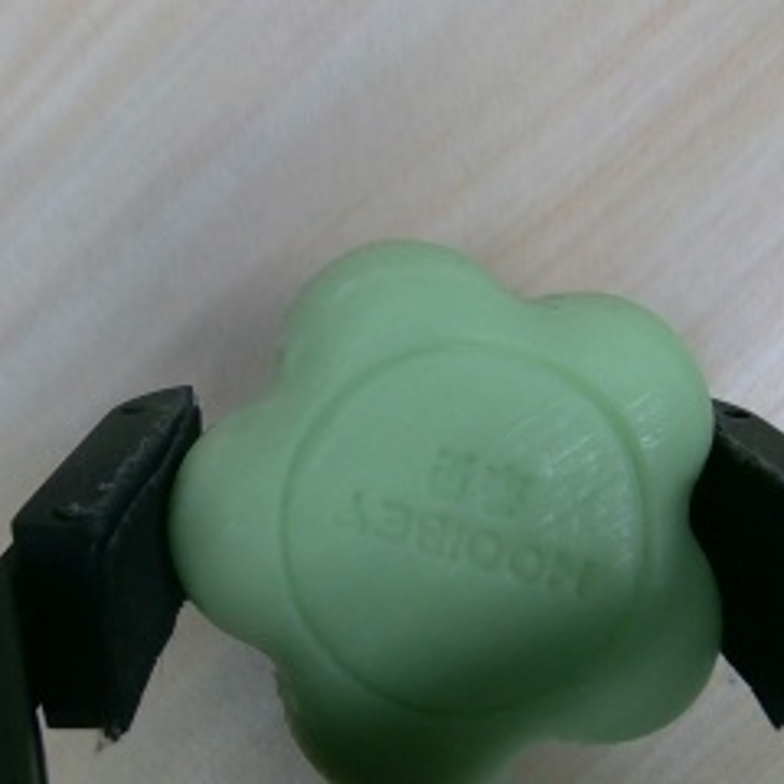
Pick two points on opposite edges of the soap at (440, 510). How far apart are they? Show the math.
Real size ≈ 5.6 cm
Edges: (170, 523), (686, 500)
Apparent size = √((686 − 170)² + (523 − 500)²) = 517 px
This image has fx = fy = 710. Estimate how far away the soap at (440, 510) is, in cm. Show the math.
Distance = focal length × real size / apparent size = 710 × 5.6 / 517 = 7.7 cm
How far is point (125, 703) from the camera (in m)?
0.072
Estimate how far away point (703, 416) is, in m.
0.080
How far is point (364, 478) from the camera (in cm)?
7.3
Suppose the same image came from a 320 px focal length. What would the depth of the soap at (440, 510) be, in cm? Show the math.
Distance = focal length × real size / apparent size = 320 × 5.6 / 517 = 3.5 cm
